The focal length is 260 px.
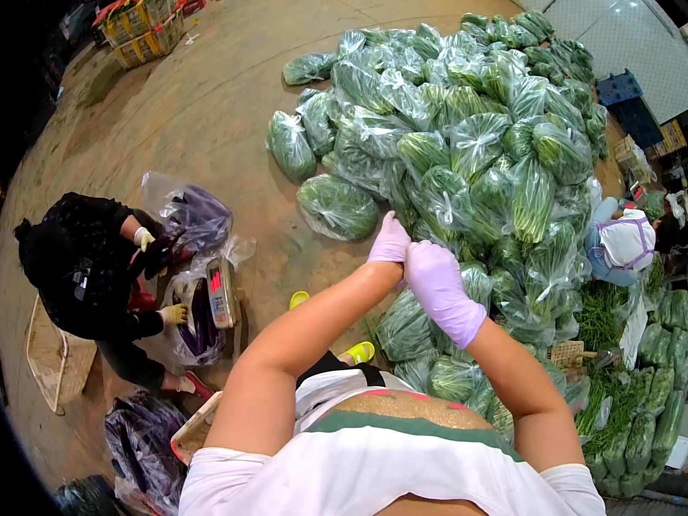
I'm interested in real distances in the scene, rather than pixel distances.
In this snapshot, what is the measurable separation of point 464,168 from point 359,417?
3.206ft

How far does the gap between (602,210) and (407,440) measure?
6.360 feet

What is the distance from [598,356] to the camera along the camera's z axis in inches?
30.53

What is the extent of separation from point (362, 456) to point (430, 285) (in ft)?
0.693

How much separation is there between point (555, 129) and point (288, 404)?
1.303 metres

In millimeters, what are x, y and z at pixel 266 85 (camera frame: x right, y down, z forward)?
(-540, -1109, 1398)

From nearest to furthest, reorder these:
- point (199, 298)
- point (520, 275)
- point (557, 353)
point (520, 275)
point (199, 298)
point (557, 353)

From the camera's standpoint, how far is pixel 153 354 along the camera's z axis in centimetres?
85.6

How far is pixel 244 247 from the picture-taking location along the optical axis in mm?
1146

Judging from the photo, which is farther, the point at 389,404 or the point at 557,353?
the point at 557,353

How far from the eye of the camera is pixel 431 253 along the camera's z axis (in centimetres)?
31.6

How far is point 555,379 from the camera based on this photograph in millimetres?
748

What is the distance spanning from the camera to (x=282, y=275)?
117.4 cm

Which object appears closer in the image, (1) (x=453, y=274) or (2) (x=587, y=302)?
(1) (x=453, y=274)

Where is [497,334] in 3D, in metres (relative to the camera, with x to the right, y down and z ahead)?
(0.184, 0.093, 0.271)

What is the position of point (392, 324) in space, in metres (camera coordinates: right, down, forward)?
(0.196, 0.276, 1.061)

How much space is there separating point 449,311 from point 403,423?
15.8 centimetres

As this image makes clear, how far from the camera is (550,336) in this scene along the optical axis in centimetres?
89.7

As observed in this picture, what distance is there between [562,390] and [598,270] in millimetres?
856

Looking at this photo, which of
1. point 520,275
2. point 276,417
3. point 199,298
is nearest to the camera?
point 276,417

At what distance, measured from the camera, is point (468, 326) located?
28.7cm

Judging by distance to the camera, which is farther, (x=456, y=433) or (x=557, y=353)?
(x=557, y=353)

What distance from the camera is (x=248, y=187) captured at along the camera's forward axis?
1.219 meters
